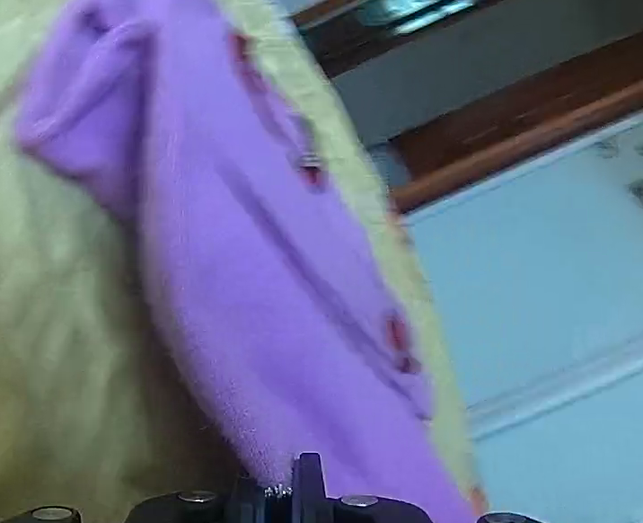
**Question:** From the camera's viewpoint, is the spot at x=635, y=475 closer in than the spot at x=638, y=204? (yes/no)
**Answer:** Yes

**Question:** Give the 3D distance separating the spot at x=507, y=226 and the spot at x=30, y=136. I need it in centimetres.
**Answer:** 156

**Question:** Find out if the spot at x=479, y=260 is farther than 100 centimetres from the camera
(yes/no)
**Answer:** Yes

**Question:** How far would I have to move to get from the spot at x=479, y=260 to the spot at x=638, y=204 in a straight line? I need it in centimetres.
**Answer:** 42

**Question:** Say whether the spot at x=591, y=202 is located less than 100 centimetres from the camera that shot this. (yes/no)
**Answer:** No

